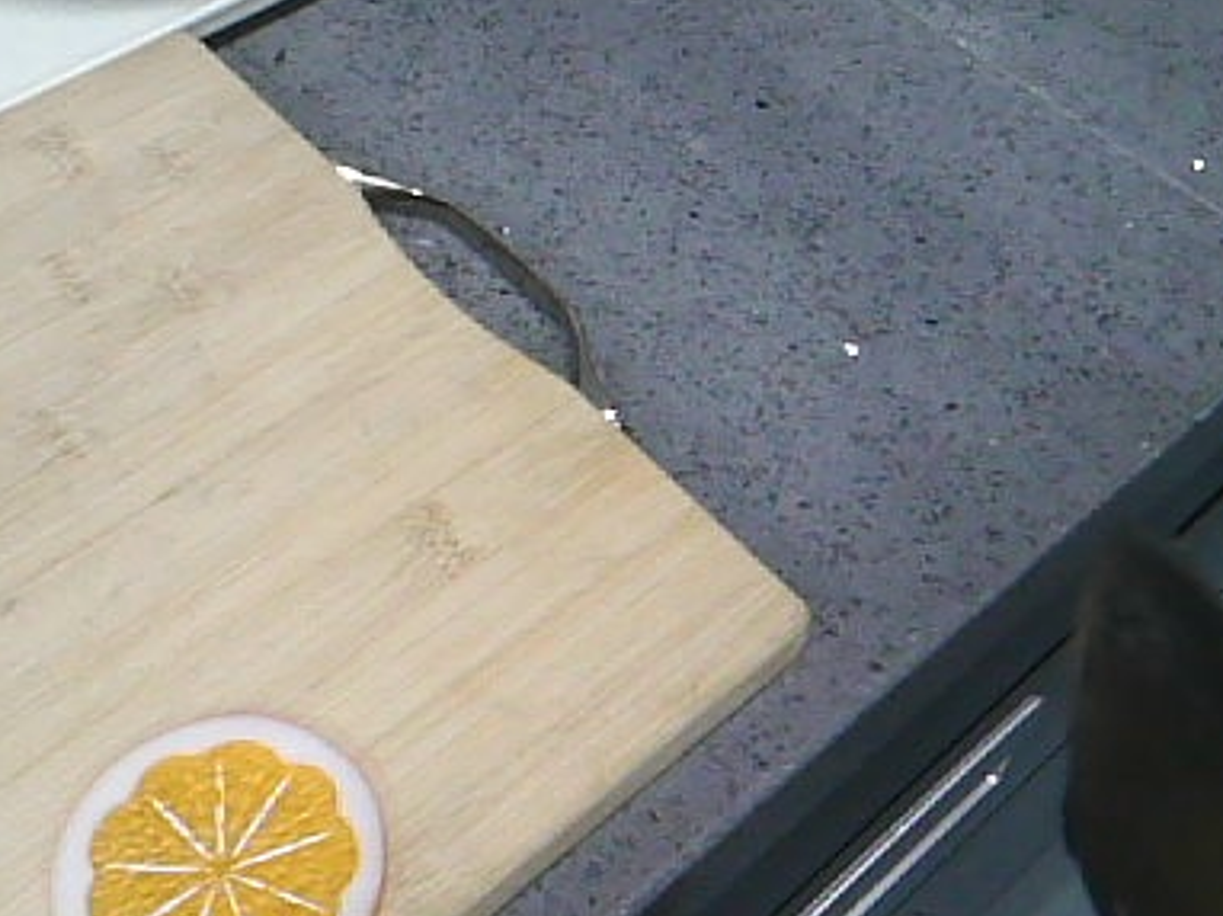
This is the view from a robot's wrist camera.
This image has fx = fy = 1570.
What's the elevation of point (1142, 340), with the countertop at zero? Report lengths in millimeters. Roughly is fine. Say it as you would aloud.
zero millimetres
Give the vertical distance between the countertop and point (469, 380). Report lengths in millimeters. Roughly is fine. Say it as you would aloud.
sixteen millimetres
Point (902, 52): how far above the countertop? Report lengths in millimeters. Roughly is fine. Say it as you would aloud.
zero millimetres
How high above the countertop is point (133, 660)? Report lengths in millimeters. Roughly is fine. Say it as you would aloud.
sixteen millimetres
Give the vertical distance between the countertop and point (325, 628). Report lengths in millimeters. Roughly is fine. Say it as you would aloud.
fifteen millimetres
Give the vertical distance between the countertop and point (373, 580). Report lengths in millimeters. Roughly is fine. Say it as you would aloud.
fifteen millimetres
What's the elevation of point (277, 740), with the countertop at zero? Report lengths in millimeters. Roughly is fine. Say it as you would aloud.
nineteen millimetres
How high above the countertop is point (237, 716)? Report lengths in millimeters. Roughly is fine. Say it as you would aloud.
eighteen millimetres
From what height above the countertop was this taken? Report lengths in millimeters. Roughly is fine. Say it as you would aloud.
two hundred ninety-four millimetres
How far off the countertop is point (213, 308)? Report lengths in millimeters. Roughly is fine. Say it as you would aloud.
fifteen millimetres
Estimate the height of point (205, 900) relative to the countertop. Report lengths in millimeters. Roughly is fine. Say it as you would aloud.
nineteen millimetres
